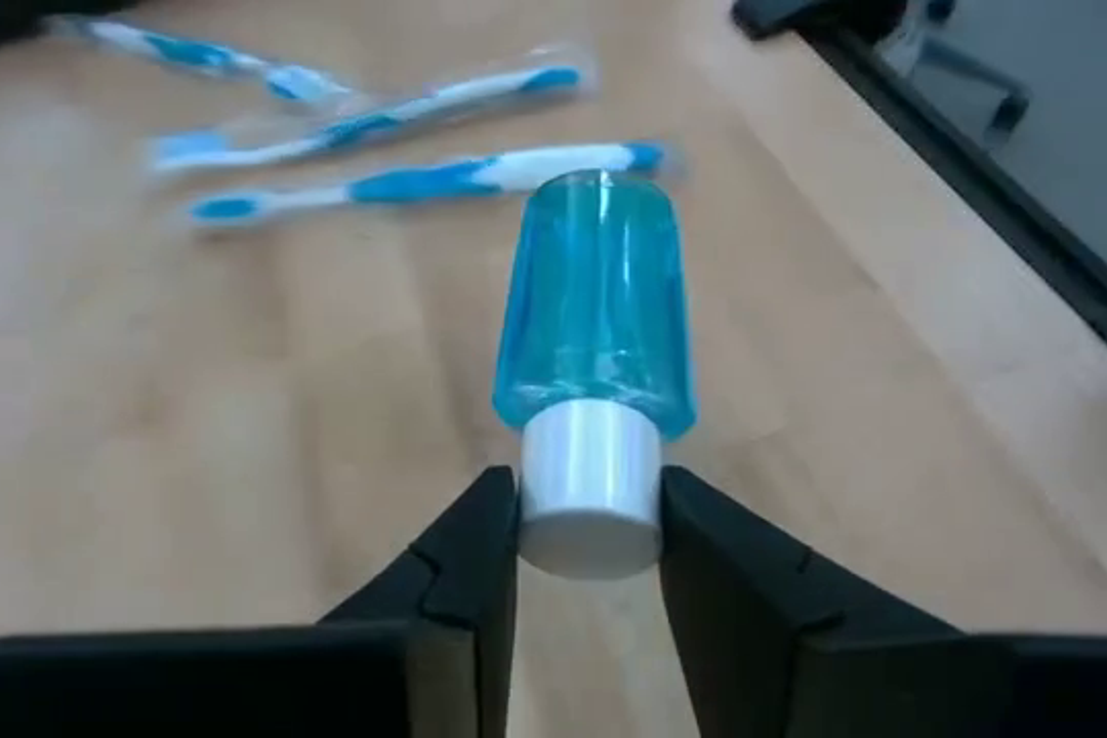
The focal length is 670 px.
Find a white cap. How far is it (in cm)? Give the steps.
Location: (591, 441)
Opposite edges: (591, 400), (591, 577)
Size in the image = 577 - 400 = 177 px
Actual size ≈ 2.7 cm
Depth = focal length × actual size / size in the image = 670 × 2.7 / 177 = 10.2 cm
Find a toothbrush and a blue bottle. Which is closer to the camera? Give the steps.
Toothbrush: pixel (513, 171), depth ≈ 24.9 cm
Blue bottle: pixel (595, 378), depth ≈ 10.5 cm
Depths: 10.5 < 24.9
Answer: blue bottle
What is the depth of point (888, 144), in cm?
23.5
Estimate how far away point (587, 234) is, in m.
0.124
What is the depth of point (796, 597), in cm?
6.4
